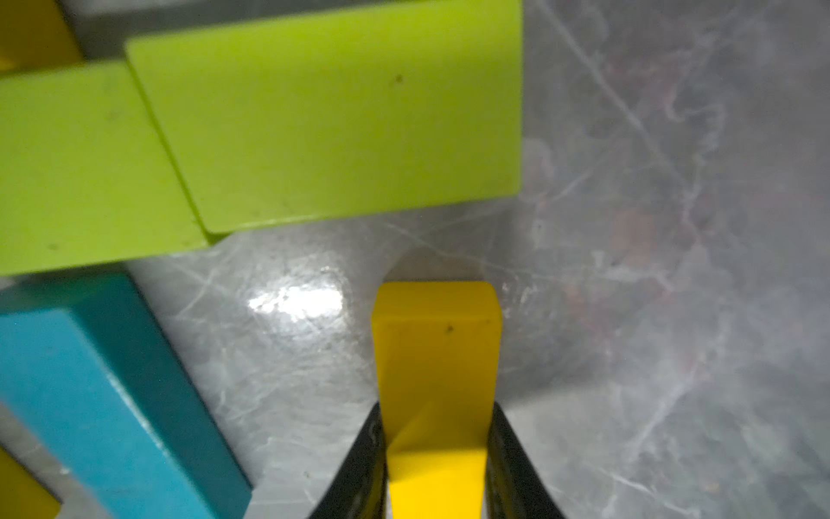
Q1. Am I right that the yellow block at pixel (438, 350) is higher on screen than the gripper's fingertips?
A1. Yes.

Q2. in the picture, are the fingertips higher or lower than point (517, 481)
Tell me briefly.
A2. In the picture, the fingertips appear higher than point (517, 481).

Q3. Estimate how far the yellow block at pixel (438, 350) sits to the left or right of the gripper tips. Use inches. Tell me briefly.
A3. Looks like 0.1 inches to the right.

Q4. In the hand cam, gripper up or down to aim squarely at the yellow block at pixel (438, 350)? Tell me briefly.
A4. Shift up.

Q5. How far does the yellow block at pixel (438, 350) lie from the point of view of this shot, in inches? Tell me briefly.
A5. It's about 2.7 inches away.

